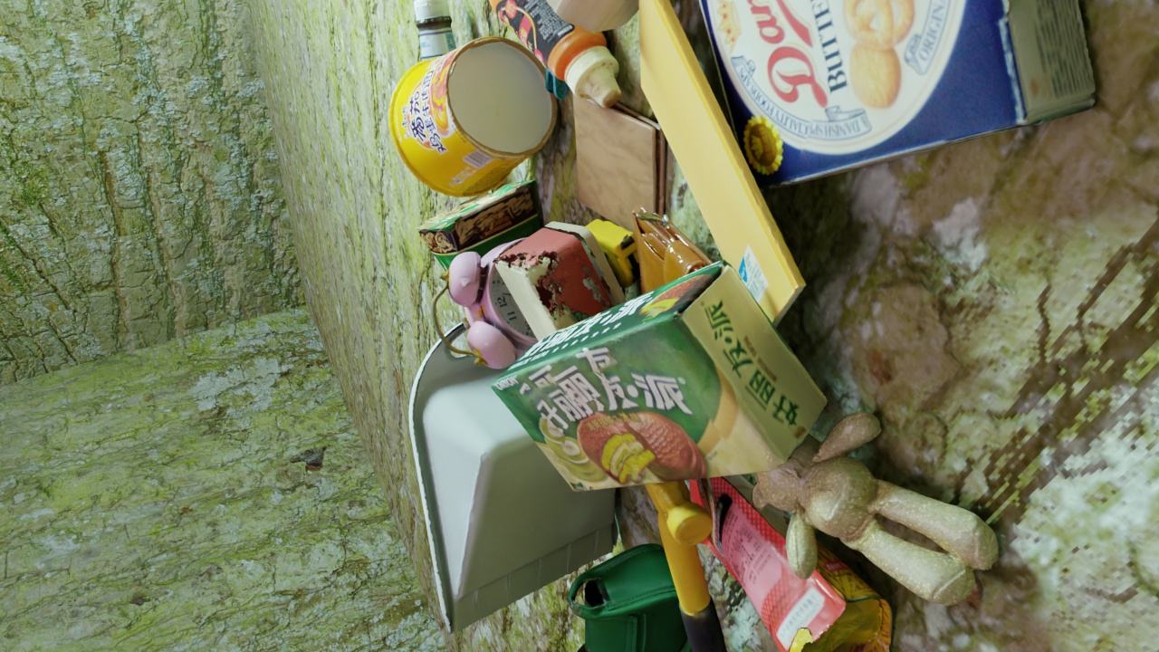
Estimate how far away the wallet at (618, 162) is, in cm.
66.6
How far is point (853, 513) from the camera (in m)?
0.453
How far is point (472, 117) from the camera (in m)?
0.710
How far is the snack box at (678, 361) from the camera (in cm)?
57.4
